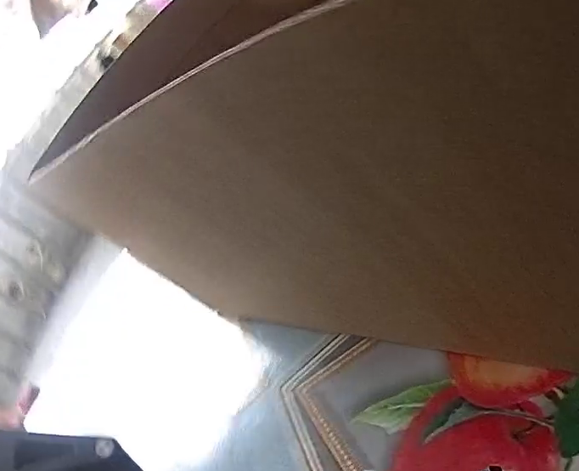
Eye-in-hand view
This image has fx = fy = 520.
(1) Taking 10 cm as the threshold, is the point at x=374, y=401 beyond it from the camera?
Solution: yep
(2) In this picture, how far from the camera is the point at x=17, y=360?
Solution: The depth is 235 cm.
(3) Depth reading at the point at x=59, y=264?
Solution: I'd say 247 cm.
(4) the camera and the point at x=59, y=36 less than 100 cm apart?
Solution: nope
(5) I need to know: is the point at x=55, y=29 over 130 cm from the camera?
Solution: yep
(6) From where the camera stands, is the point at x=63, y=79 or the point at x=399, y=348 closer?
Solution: Closer: the point at x=399, y=348
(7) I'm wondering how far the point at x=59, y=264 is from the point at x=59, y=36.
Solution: About 111 cm apart.
